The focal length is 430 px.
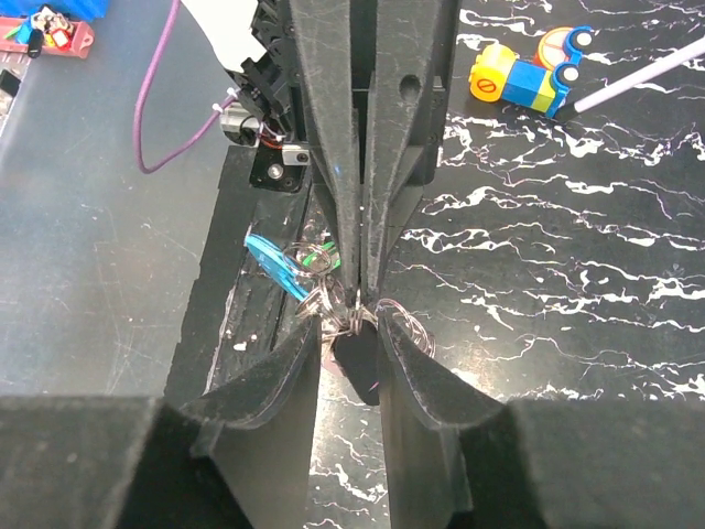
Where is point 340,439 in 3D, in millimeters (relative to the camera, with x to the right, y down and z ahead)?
(-14, 190, 480)

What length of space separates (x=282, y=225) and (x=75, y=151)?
34.5 cm

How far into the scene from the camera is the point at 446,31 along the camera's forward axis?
0.559ft

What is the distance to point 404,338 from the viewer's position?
0.12m

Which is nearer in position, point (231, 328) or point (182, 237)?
point (231, 328)

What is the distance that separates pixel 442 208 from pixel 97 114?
0.53 metres

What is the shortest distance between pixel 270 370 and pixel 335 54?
11.5 cm

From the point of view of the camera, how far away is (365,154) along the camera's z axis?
0.16 meters

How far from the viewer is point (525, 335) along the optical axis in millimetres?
477

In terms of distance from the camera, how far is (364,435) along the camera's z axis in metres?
0.48

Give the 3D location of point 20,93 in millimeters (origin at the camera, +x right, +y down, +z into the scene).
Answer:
(-520, -275, 668)

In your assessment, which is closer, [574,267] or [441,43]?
[441,43]

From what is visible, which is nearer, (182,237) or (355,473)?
(355,473)

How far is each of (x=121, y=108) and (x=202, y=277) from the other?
0.30m

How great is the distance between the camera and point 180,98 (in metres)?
0.62

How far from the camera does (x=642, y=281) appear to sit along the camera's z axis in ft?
1.55

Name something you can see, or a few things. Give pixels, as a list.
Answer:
- blue key [270, 262]
- teal-green key [313, 257]

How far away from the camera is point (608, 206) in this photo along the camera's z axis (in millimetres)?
496
